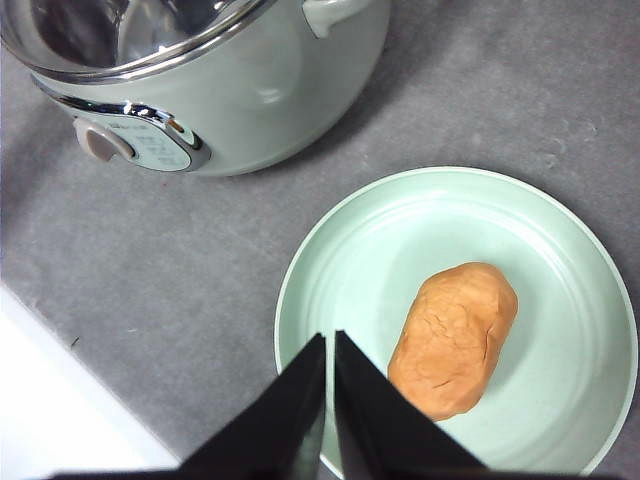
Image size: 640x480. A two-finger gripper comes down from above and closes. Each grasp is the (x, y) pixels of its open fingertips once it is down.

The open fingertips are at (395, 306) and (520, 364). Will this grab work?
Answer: Yes

